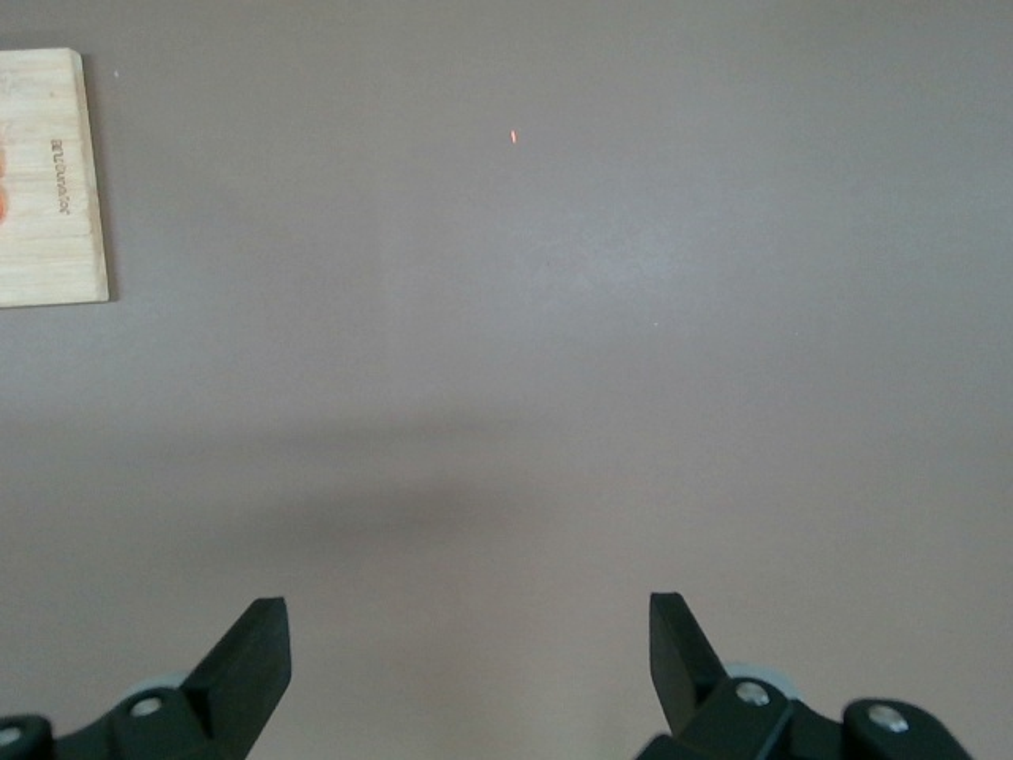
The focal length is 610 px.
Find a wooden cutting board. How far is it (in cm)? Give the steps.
Pixel: (51, 228)
Edges: (41, 49), (54, 302)
Size in pixels = sqrt((54 - 41)^2 + (302 - 49)^2) = 253 px
Actual size ≈ 23.7 cm
Distance = focal length * actual size / size in pixels = 610 * 23.7 / 253 = 57.1 cm
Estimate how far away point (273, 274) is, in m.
0.608
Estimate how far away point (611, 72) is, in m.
0.585
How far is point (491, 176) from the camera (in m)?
0.596
